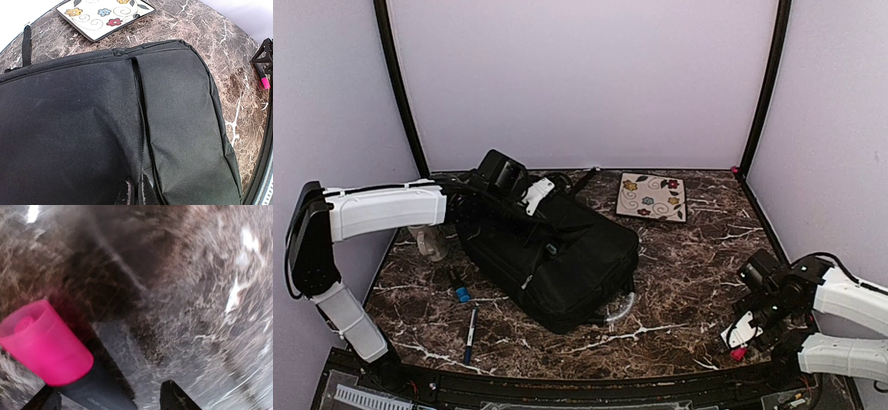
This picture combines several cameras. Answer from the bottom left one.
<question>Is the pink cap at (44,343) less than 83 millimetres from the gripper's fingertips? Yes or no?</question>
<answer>Yes.</answer>
